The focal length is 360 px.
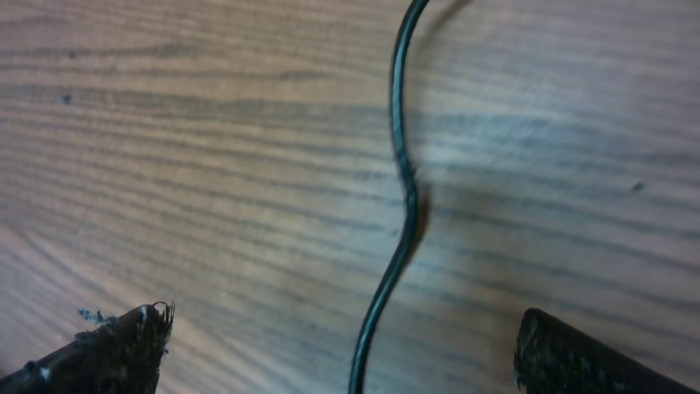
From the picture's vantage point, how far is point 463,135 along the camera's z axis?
5.03 inches

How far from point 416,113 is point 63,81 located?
195 mm

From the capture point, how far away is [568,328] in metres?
0.079

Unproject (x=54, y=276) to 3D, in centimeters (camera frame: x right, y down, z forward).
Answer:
(-15.7, 4.4, 18.8)

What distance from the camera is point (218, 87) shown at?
162 millimetres

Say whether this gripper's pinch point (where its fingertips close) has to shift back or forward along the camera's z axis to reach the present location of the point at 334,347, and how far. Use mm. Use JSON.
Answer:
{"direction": "forward", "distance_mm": 43}

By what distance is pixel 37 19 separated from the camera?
0.669 feet

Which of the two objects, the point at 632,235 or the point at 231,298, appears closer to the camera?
the point at 632,235

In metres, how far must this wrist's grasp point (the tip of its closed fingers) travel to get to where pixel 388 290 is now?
0.041

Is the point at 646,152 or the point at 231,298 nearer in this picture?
the point at 646,152

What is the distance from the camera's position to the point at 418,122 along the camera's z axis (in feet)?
0.436

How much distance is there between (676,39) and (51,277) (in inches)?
11.34

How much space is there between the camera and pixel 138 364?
0.081 metres

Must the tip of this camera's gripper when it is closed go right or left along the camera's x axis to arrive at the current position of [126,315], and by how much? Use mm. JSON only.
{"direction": "left", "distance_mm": 51}

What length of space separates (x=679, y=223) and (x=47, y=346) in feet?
0.924

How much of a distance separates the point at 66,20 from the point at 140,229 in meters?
0.130

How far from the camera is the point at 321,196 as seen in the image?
143mm

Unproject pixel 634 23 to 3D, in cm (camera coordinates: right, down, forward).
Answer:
(9.3, -5.5, 11.3)

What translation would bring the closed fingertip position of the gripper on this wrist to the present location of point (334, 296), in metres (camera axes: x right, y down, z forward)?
(-0.005, 0.005, 0.045)

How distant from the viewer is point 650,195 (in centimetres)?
10.9

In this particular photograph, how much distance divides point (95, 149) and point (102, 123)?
0.046 ft

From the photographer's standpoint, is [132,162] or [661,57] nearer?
[661,57]

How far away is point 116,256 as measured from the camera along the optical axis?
0.176 metres

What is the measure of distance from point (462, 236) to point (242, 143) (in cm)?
9.9

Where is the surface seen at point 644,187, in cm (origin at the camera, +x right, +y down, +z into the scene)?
(9.3, -0.2, 11.0)

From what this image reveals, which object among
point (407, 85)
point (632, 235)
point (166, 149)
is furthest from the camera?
point (166, 149)

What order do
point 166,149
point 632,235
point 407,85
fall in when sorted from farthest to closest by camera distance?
point 166,149, point 407,85, point 632,235
